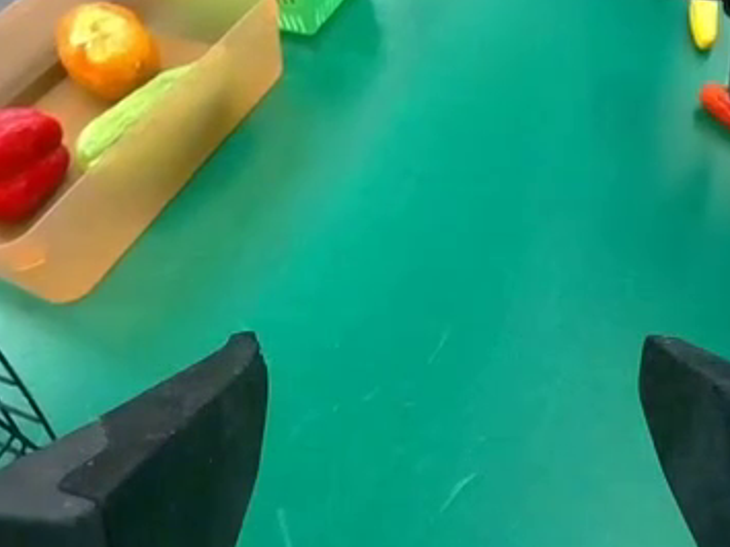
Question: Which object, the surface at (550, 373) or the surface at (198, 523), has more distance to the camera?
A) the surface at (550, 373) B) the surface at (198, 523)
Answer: A)

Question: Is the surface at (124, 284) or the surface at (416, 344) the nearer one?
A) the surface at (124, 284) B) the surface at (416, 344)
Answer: B)

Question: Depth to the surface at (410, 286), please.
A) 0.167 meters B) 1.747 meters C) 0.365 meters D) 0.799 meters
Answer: C)

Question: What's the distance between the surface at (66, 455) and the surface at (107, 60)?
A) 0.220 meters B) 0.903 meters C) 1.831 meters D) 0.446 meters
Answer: D)

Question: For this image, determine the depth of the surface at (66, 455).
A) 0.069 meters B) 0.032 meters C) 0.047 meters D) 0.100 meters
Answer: A)

